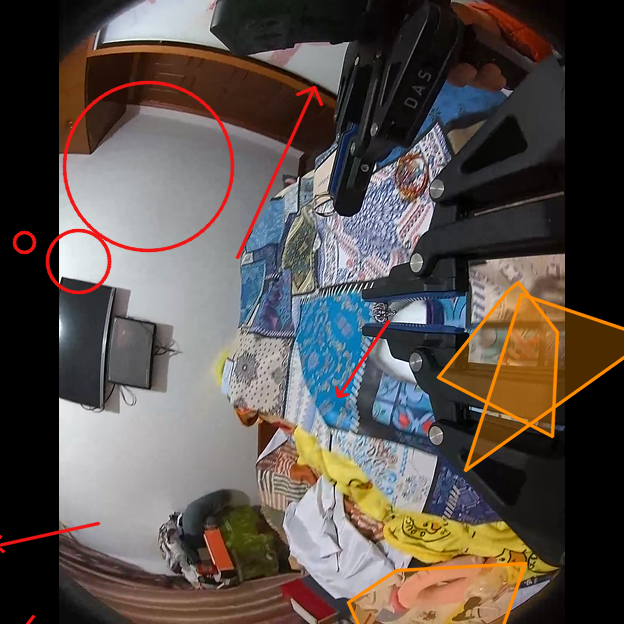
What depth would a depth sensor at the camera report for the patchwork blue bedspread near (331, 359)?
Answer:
That's 37.7 cm.
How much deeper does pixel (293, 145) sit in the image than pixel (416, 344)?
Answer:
185.4 cm farther.
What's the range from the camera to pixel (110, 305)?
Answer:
I'd say 103.7 cm.
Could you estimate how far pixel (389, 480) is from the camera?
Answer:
It's 25.7 cm away.
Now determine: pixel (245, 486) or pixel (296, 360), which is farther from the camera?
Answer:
Pixel (245, 486) is deeper.
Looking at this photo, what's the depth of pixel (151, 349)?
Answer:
It's roughly 114.2 cm from the lens.
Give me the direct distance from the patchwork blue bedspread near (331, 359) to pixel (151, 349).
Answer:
Somewhere around 122.4 cm.
